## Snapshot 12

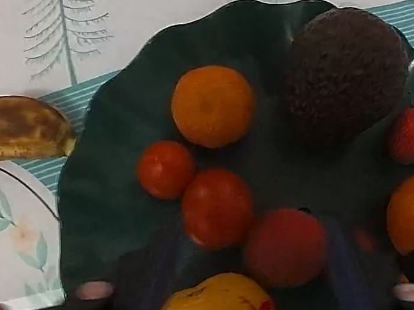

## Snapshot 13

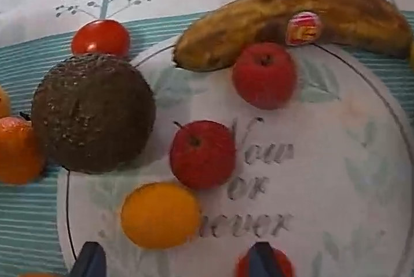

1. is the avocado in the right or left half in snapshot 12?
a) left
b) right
b
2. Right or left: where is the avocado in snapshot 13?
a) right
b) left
b
